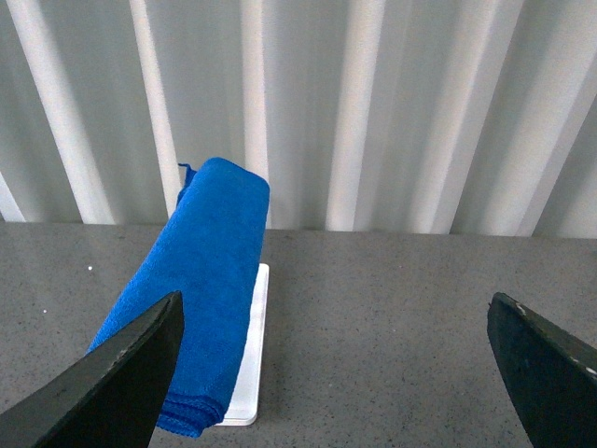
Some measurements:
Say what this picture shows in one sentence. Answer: A blue towel lies over a flat white object on a dark grey speckled surface, with a pale curtain behind it.
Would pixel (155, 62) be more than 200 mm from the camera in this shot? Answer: yes
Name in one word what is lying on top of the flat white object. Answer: Towel
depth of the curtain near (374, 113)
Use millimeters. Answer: 563
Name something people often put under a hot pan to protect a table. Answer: A trivet
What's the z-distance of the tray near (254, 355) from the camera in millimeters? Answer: 435
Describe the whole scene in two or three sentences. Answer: A dark grey speckled surface stretches back to a pale, hanging curtain with vertical folds. On the left, a blue towel is draped over a flat white object with rounded corners, while the right side of the surface is empty. Two dark gripper fingers reach in from the lower left and lower right edges.
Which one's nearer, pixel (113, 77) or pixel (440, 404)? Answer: pixel (440, 404)
